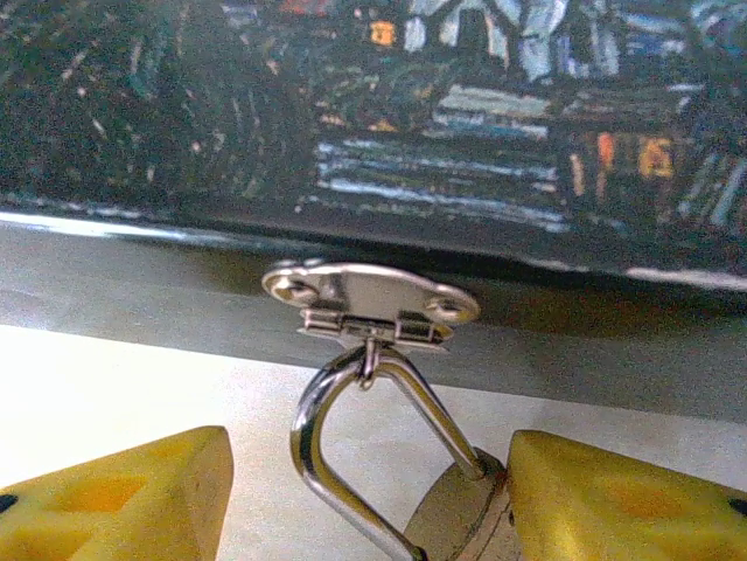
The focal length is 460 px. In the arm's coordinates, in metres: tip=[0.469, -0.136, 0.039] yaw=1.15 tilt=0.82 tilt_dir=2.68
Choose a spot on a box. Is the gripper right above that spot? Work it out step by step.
Box: pixel (350, 105)
Where the gripper would land: (365, 454)
Gap right in the image ≈ -0.005 m
Gap up in the image ≈ 0.038 m
Image right, in the arm's axes = (cos(yaw), sin(yaw)) = (cos(1.15), sin(1.15)) = (0.408, 0.913)
Image up, in the arm's axes = (-sin(yaw), cos(yaw)) = (-0.913, 0.408)
Move = gap right × image right + gap up × image up = -0.005 × (0.408, 0.913) + 0.038 × (-0.913, 0.408) = (-0.037, 0.011) m
New position = tip + move = (0.469, -0.136) + (-0.037, 0.011) = (0.432, -0.125) m
Distance to move = √((-0.037)² + 0.011²) = 0.039 m
Lined up (within 0.02 m)? 0.039 ≥ 0.02, so no
